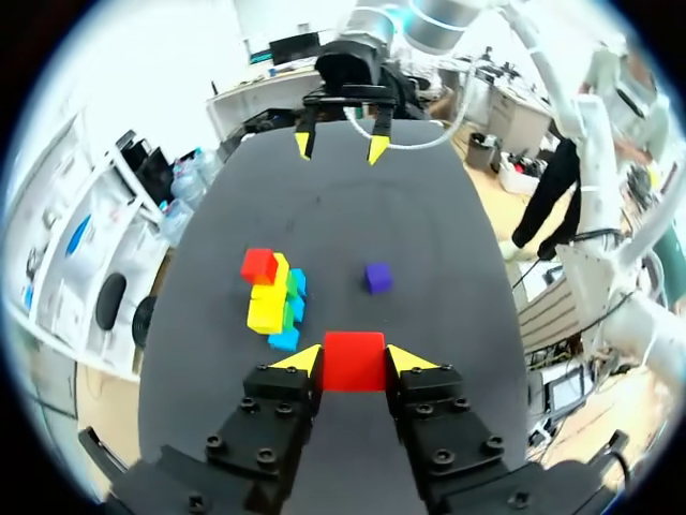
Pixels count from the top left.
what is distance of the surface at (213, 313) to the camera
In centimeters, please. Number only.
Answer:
32.4
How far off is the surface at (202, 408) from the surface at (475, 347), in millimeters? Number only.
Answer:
422
